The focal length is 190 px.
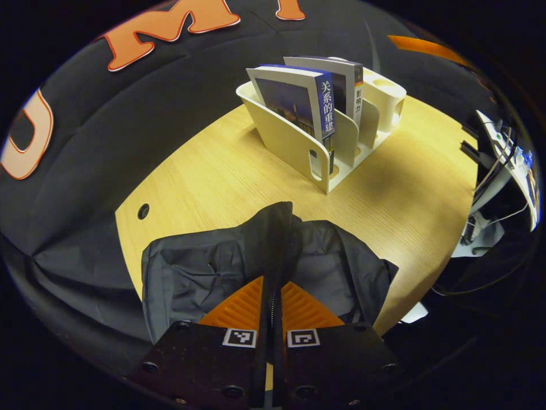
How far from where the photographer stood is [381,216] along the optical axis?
31.3cm

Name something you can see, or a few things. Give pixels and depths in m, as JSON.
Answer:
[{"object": "grey-spined book", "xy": [352, 85], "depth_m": 0.224}, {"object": "blue book", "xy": [295, 99], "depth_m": 0.239}, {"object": "white bookshelf", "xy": [289, 142], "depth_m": 0.318}, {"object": "dark grey schoolbag", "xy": [198, 273], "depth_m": 0.304}, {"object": "wooden table", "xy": [221, 170], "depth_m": 0.461}]

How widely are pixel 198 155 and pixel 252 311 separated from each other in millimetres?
536

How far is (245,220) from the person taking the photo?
1.226 ft

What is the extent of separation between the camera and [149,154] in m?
0.477

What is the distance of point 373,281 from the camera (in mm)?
232

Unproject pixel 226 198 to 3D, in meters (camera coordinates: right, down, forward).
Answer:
(-0.108, -0.018, 0.413)

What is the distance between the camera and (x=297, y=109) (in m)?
0.258

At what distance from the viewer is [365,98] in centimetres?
33.9

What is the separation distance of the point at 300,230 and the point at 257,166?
0.225 m

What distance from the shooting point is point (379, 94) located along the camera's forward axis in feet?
0.985

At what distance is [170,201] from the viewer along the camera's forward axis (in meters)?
0.456

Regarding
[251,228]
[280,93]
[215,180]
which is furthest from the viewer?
[215,180]

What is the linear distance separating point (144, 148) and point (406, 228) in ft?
2.407

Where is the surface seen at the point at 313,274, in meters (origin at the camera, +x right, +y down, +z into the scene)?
(0.065, 0.125, 0.268)

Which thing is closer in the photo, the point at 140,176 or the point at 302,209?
the point at 302,209

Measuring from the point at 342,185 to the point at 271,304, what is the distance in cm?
32.5

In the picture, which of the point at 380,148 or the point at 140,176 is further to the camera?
the point at 140,176
